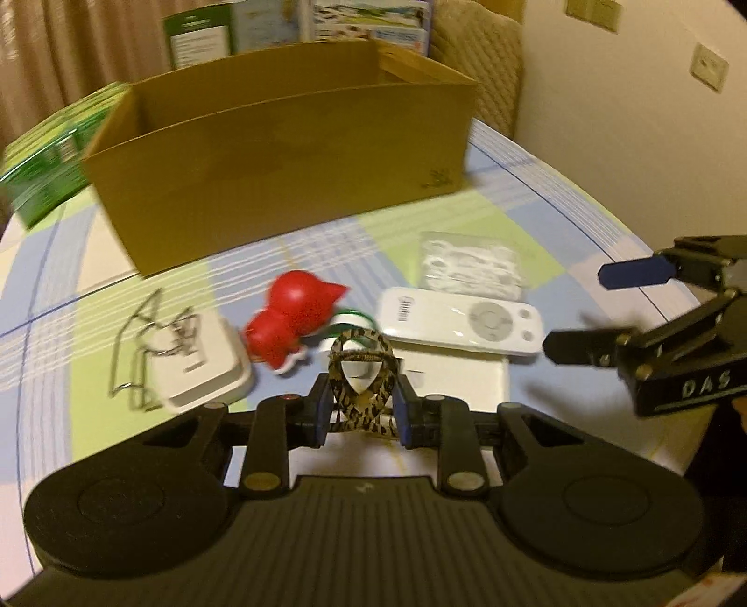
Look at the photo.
If the left arm grips the cardboard box near (221, 154) across its width and the right arm grips the red toy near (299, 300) the same way, which arm's gripper is open narrower, right arm or left arm?

right arm

After rotating the image a quarter turn to the right, would the red toy sit above or below the remote?

above

To stop the remote from being pushed sideways into the red toy, which side of the remote should a stopper go on, left or right, as the camera sees it?

left

If a lid made to fit the red toy were put over the cardboard box near (221, 154), would it be too small?

yes

